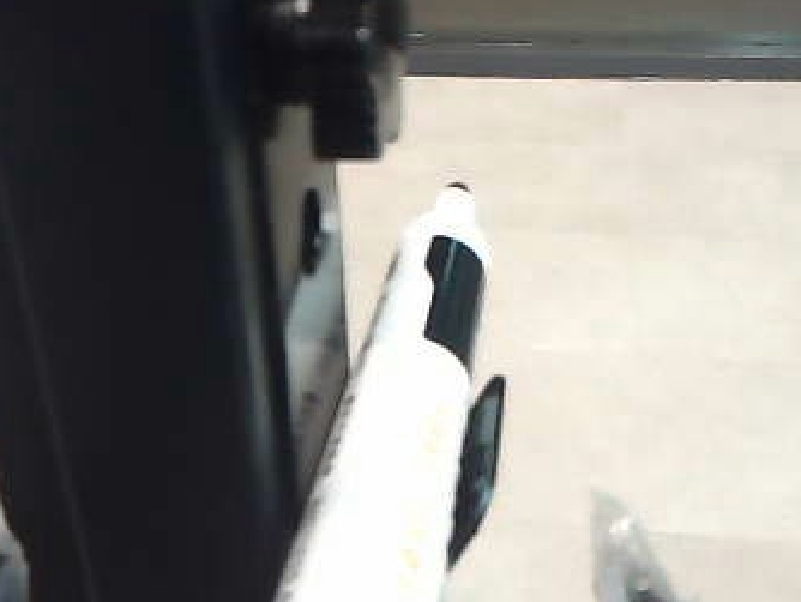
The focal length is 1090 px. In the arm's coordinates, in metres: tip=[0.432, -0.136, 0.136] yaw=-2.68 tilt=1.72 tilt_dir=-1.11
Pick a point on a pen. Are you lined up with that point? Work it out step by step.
Pen: at (380, 533)
Going straight down, the gripper lands at: (311, 582)
Gap right in the picture ≈ 0.005 m
Gap up in the picture ≈ 0.006 m
Picture right, in the arm's axes = (cos(yaw), sin(yaw)) = (cos(-2.68), sin(-2.68)) = (-0.895, -0.445)
Picture up, in the arm's axes = (-sin(yaw), cos(yaw)) = (0.445, -0.895)
Move = gap right · picture right + gap up · picture up = 0.005 · (-0.895, -0.445) + 0.006 · (0.445, -0.895) = (-0.002, -0.008) m
New position = tip + move = (0.432, -0.136) + (-0.002, -0.008) = (0.430, -0.144) m
Distance to move = √((-0.002)² + (-0.008)²) = 0.008 m
Lined up (within 0.02 m)? 0.008 < 0.02, so yes
